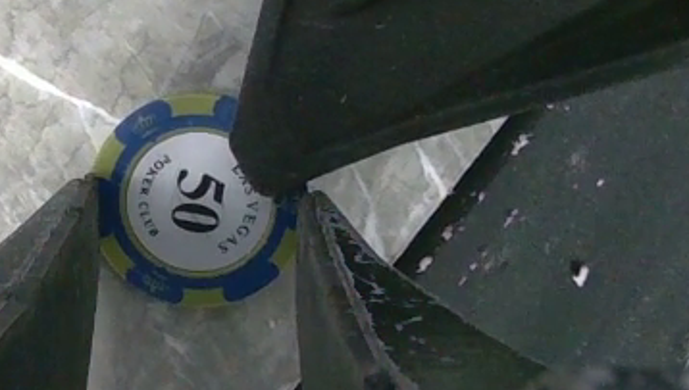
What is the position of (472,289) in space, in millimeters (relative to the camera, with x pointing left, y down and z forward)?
(-25, 18, 174)

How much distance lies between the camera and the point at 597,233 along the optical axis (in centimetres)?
18.2

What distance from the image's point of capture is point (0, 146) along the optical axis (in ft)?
0.476

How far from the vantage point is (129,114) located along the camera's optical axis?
0.491ft

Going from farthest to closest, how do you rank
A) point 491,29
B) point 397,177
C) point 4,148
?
point 397,177 → point 4,148 → point 491,29

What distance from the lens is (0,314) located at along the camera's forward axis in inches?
3.36

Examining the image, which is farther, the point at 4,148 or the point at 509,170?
the point at 509,170

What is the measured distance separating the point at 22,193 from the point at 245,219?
41 millimetres

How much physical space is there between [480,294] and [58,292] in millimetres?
97

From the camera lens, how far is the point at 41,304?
0.091 metres

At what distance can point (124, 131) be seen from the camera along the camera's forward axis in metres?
0.149

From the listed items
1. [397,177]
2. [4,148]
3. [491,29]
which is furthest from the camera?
[397,177]

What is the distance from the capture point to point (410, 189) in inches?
6.68

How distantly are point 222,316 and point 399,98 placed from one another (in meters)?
0.058

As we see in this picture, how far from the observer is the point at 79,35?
0.485ft

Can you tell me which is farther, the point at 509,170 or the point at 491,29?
the point at 509,170

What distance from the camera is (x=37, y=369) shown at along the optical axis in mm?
91

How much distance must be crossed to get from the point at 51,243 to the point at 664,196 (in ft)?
0.433

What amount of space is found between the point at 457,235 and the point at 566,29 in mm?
66

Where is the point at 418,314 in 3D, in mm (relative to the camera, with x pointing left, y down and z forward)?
(-8, 13, 93)

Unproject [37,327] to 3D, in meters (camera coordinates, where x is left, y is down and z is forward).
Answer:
(0.034, 0.015, 0.090)

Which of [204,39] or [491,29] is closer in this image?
[491,29]
